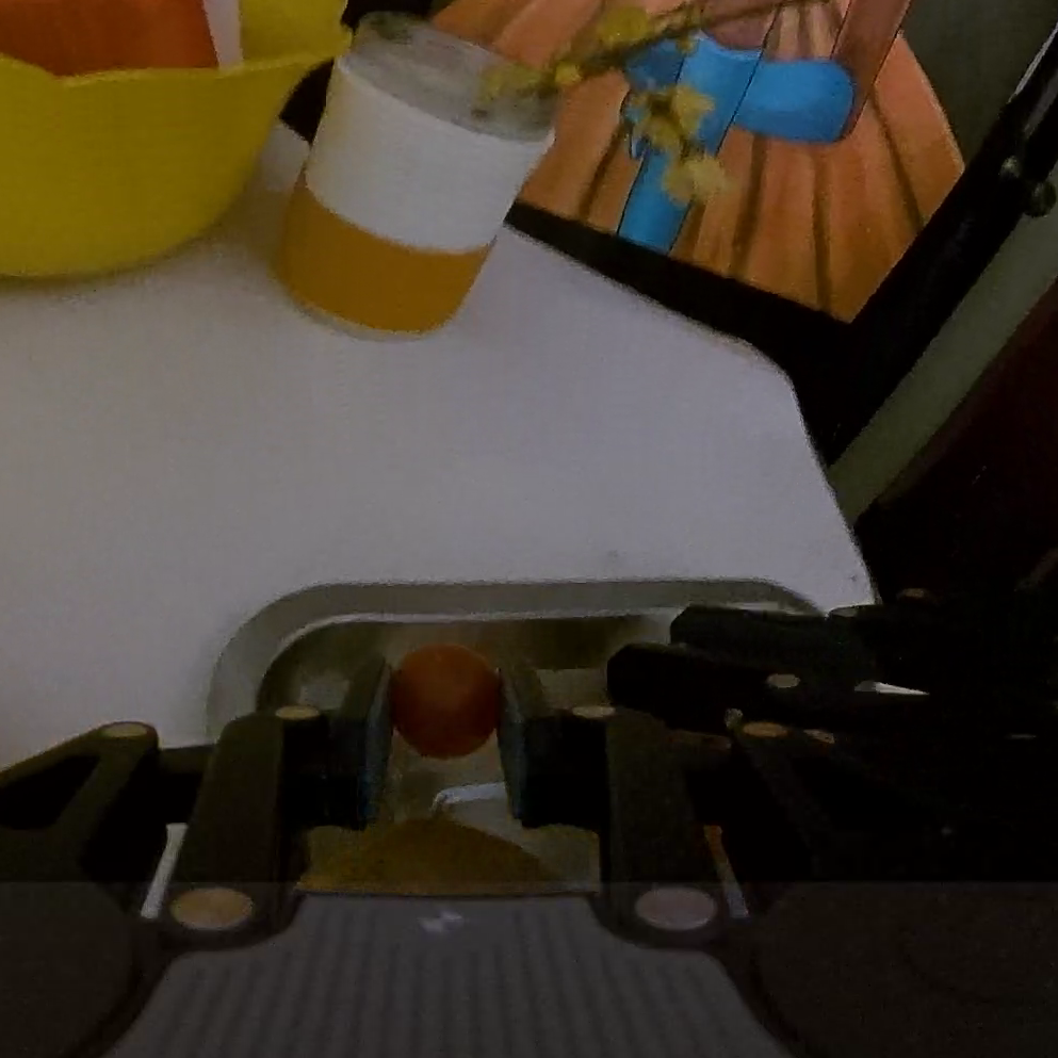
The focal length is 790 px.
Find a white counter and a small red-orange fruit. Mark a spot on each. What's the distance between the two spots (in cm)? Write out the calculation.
White counter: pixel (225, 474), depth ≈ 22.7 cm
Small red-orange fruit: pixel (445, 700), depth ≈ 12.6 cm
Gap across the image ≈ 7.6 cm
Depth gap = 22.7 − 12.6 = 10.1 cm
Distance = √(gap across the image² + depth gap²) = √(7.6² + 10.1²) = 12.6 cm
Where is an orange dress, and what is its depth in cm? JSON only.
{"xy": [788, 201], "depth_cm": 70.7}
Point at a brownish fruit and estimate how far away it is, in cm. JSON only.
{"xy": [427, 852], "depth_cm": 12.7}
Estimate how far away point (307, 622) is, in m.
0.189
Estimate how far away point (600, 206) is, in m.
0.694
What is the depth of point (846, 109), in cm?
62.9
